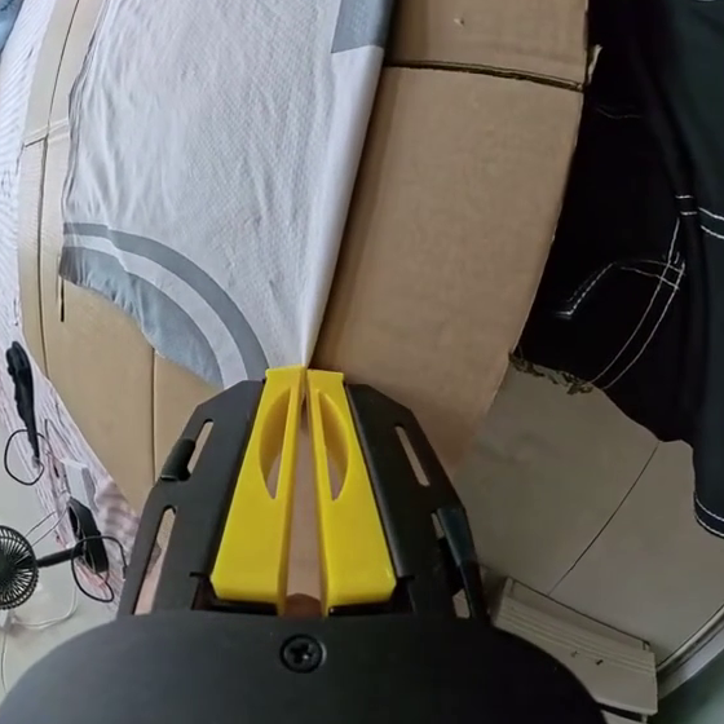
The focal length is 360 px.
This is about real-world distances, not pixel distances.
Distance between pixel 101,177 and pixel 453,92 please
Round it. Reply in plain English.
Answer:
Approximately 15 in.
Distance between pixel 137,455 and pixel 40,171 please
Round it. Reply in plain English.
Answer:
Approximately 25 in.
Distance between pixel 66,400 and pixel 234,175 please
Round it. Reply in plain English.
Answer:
Approximately 27 in.
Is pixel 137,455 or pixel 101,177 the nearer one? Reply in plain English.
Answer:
pixel 101,177
